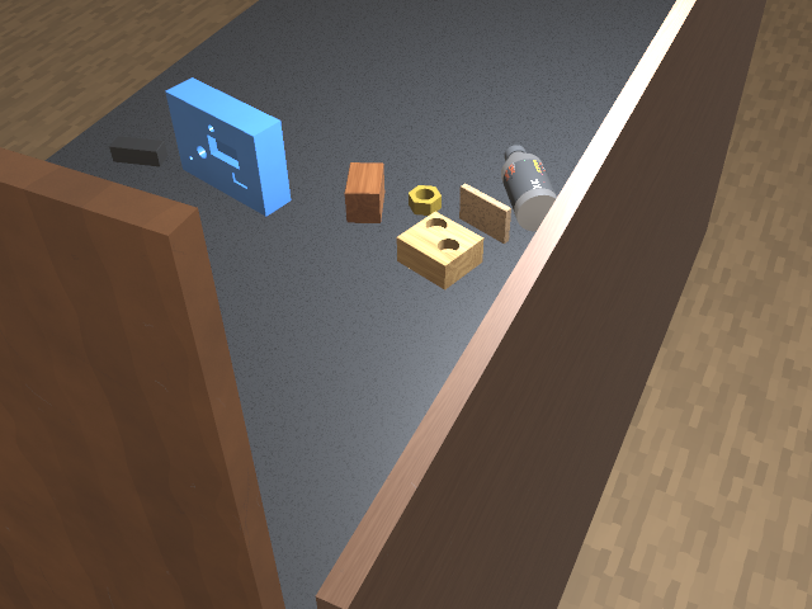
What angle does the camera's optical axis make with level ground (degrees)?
43
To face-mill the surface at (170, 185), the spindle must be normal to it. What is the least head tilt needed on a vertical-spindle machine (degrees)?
0
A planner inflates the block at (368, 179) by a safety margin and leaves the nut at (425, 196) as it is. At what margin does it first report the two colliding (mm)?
34
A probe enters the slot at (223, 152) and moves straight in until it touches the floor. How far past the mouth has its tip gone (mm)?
12
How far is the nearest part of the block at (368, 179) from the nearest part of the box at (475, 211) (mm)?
102
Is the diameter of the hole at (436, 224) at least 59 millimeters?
No
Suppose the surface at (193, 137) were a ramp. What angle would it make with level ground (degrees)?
90
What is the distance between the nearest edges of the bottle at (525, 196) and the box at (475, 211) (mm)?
17
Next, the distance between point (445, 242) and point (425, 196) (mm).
132
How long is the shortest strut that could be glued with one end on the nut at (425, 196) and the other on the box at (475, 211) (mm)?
33
